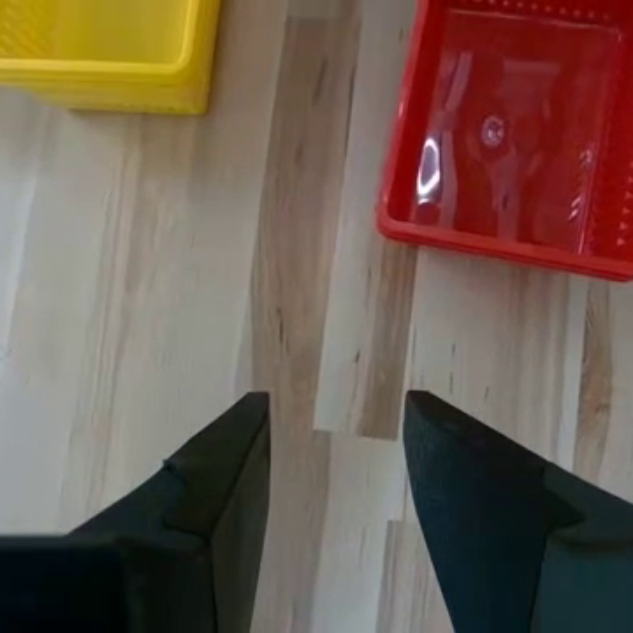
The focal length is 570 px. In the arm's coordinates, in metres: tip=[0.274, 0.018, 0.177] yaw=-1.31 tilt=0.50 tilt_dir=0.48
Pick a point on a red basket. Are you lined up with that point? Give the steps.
Red basket: at (537, 146)
Going straight down, the gripper lands at: (357, 409)
Error right in the picture: about 0.098 m
Error up in the picture: about 0.138 m
Picture right, in the arm's axes = (cos(yaw), sin(yaw)) = (cos(-1.31), sin(-1.31)) = (0.258, -0.966)
Picture up, in the arm's axes = (-sin(yaw), cos(yaw)) = (0.966, 0.258)
Move = error right * picture right + error up * picture up = 0.098 * (0.258, -0.966) + 0.138 * (0.966, 0.258) = (0.159, -0.059) m
New position = tip + move = (0.274, 0.018) + (0.159, -0.059) = (0.433, -0.041) m
Distance to move = sqrt(0.159^2 + (-0.059)^2) = 0.170 m
Lined up (within 0.02 m)? 0.170 >= 0.02, so no
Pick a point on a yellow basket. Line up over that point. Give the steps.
Yellow basket: at (90, 67)
Going straight down, the gripper lands at: (357, 409)
Error right in the picture: about -0.117 m
Error up in the picture: about 0.154 m
Picture right, in the arm's axes = (cos(yaw), sin(yaw)) = (cos(-1.31), sin(-1.31)) = (0.258, -0.966)
Picture up, in the arm's axes = (-sin(yaw), cos(yaw)) = (0.966, 0.258)
Move = error right * picture right + error up * picture up = -0.117 * (0.258, -0.966) + 0.154 * (0.966, 0.258) = (0.119, 0.153) m
New position = tip + move = (0.274, 0.018) + (0.119, 0.153) = (0.393, 0.171) m
Distance to move = sqrt(0.119^2 + 0.153^2) = 0.194 m
Lined up already (within 0.02 m)? 0.194 >= 0.02, so no
